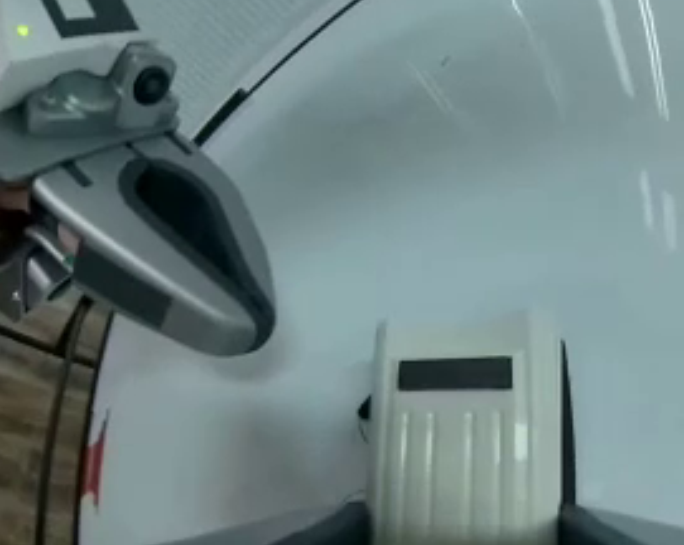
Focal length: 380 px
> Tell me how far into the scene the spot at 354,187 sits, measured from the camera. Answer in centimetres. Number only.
28.2
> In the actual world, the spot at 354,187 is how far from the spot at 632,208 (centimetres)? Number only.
19.2
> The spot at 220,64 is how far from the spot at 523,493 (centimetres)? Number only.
118.9
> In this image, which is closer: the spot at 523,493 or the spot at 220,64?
spot at 523,493
